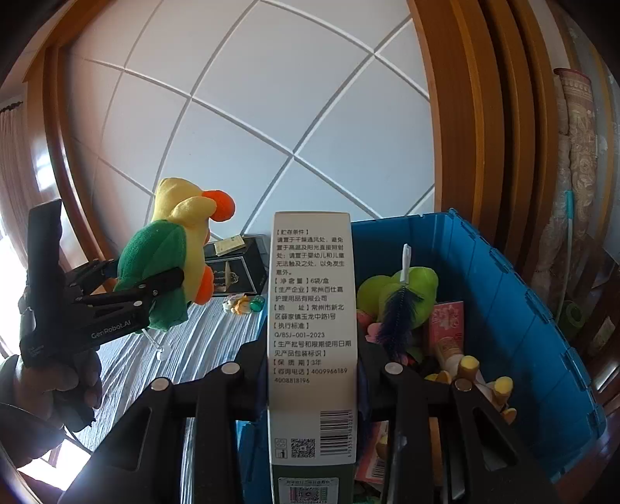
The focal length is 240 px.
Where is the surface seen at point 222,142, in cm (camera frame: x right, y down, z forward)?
(-28.9, -39.8, 68.2)

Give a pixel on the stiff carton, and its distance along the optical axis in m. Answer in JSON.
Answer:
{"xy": [312, 330], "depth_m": 0.091}

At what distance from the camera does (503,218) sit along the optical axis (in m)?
0.573

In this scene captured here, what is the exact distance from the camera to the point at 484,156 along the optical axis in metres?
0.473

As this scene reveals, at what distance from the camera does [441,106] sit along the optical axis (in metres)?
0.458

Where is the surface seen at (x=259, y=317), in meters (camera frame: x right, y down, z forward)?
(-0.166, 0.181, 0.759)

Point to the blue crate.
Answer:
(543,330)

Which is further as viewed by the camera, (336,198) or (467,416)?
(336,198)

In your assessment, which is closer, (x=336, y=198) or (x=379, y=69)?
(x=379, y=69)

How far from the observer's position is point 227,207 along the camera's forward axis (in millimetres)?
251

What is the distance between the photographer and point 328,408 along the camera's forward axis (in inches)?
3.19

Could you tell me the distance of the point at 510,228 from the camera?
0.573m

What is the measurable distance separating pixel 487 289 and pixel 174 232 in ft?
1.584

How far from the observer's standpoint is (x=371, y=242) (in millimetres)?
543

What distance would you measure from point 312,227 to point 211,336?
0.741 metres

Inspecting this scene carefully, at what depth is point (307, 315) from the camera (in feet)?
0.304

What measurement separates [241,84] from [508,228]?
0.977 m

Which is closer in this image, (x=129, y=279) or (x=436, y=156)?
(x=129, y=279)

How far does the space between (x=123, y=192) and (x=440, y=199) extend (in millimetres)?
1245
